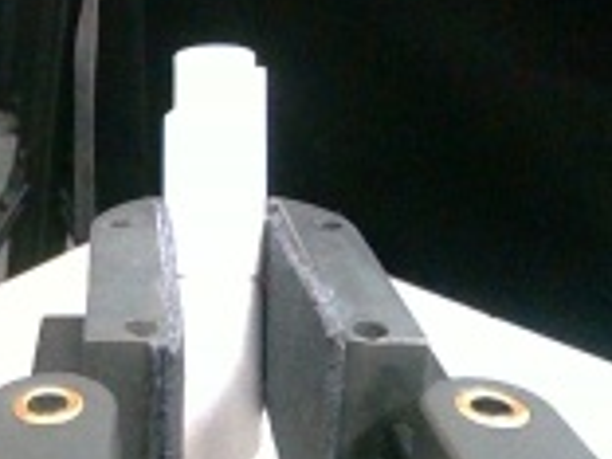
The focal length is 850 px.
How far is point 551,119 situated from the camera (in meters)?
1.211

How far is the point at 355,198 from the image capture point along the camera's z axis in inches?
52.77

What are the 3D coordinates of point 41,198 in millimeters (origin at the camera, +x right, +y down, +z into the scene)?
(-448, -53, 1389)

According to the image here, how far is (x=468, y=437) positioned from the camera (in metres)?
0.069

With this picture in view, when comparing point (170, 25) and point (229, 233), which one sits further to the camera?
point (170, 25)

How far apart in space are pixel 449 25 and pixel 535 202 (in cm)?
26.9

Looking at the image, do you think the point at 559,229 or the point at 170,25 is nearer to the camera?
the point at 559,229

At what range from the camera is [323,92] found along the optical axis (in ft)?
4.321

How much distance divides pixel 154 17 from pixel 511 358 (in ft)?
3.567

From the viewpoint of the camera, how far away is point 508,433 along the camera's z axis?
0.070m

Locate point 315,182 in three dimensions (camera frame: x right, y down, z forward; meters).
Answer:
(0.010, -0.074, 1.361)

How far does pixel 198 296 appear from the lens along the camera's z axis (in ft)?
0.308

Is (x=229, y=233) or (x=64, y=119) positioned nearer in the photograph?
(x=229, y=233)

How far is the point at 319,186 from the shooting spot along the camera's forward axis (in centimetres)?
136.0

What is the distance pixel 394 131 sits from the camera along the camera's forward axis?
1292mm

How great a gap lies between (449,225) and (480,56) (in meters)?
0.243

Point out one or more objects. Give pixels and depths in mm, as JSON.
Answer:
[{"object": "white pen", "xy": [217, 237], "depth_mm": 94}]

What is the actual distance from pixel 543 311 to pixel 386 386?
1243 mm
